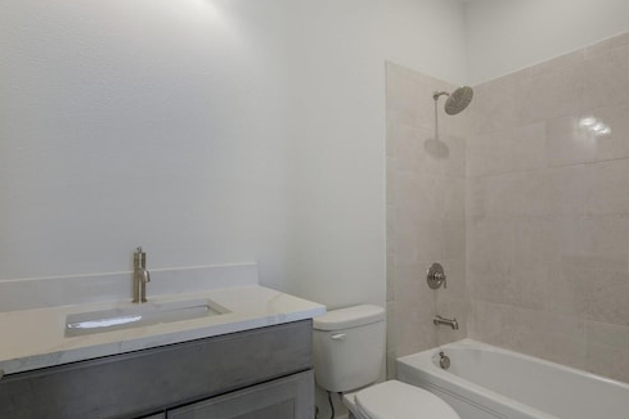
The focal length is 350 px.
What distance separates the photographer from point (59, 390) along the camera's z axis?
76 cm

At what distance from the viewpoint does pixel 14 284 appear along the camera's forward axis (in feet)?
3.74

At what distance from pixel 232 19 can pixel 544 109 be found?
1778 mm

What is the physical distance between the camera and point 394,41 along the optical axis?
212 centimetres

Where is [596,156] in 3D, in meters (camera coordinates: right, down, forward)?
(1.49, -0.28, 1.82)

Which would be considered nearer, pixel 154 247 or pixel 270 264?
pixel 154 247

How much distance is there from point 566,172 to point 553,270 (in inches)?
21.9

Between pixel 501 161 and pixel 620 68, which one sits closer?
pixel 620 68

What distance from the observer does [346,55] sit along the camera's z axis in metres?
1.91

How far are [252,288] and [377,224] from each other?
0.83 meters

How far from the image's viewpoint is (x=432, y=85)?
89.5 inches

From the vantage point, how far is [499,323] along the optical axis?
2194mm

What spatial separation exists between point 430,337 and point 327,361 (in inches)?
36.7

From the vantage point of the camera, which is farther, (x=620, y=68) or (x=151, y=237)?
(x=620, y=68)

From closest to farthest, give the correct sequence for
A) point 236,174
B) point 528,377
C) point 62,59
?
1. point 62,59
2. point 236,174
3. point 528,377

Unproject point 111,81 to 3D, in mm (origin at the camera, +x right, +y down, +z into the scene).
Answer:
(-726, -456, 1318)

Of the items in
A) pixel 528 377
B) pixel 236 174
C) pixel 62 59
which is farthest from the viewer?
pixel 528 377

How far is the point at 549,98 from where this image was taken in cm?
203

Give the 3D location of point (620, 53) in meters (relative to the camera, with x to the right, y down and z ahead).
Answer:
(1.55, -0.79, 1.77)

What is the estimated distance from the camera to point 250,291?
1438 millimetres

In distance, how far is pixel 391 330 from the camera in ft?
6.55

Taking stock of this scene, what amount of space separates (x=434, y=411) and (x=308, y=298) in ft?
2.40

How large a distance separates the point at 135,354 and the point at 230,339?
9.2 inches
